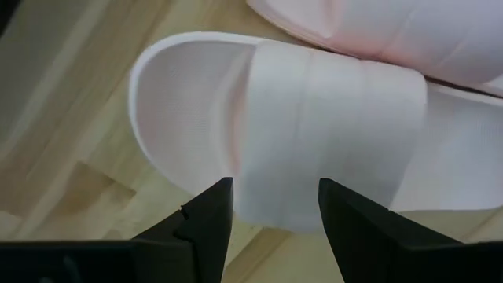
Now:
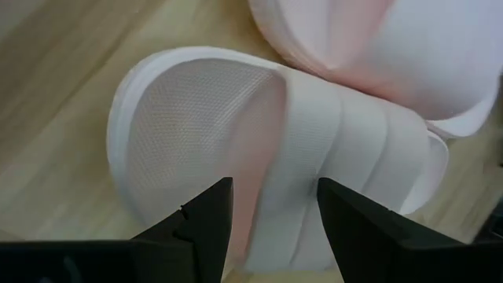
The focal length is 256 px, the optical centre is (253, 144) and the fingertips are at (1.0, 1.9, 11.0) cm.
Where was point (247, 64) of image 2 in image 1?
[228, 43]
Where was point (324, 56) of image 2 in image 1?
[320, 26]
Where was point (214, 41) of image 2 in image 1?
[221, 26]
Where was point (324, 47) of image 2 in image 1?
[319, 17]
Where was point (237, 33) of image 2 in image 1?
[242, 17]
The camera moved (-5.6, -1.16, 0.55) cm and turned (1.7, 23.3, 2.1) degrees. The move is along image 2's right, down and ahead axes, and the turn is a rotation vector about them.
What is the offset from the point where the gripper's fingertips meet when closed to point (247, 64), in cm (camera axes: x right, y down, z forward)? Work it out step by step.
In image 1: (228, 43)
Lens distortion: small
With the camera's turn undone = (228, 43) rotated by (-1.7, -23.3, -2.1) degrees = (109, 42)
Disparity in x = 109 - 247 = -138 px
Pixels from centre = 109 - 253 = -144 px
Depth = (focal length * move right - pixels from centre * move ahead) / disparity = (256 * (-5.6) - (-144) * 0.55) / (-138) = (-1433.6 - (-79.2)) / (-138) = -1354.4 / (-138) = 9.8 cm
Right of the camera = (x - centre x) * depth / focal length = (247 - 253) * 9.8 / 256 = -0.2 cm
Down from the camera = (y - centre y) * depth / focal length = (64 - 144) * 9.8 / 256 = -3.1 cm
From the fingertips = (right, down, depth) - fingertips = (-0.2, -3.1, 9.8) - (1.0, 1.9, 11.0) = (-1.2, -5.0, -1.2) cm
Between the fingers? no
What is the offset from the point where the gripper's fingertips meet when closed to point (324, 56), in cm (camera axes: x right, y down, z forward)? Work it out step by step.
In image 1: (320, 26)
Lens distortion: small
With the camera's turn undone = (320, 26) rotated by (-1.7, -23.3, -2.1) degrees = (210, 37)
Disparity in x = 210 - 324 = -114 px
Pixels from centre = 210 - 253 = -43 px
Depth = (focal length * move right - pixels from centre * move ahead) / disparity = (256 * (-5.6) - (-43) * 0.55) / (-114) = (-1433.6 - (-23.65)) / (-114) = -1409.95 / (-114) = 12.4 cm
Right of the camera = (x - centre x) * depth / focal length = (324 - 253) * 12.4 / 256 = 3.4 cm
Down from the camera = (y - centre y) * depth / focal length = (56 - 144) * 12.4 / 256 = -4.3 cm
From the fingertips = (right, down, depth) - fingertips = (3.4, -4.3, 12.4) - (1.0, 1.9, 11.0) = (2.4, -6.2, 1.4) cm
Between the fingers? no
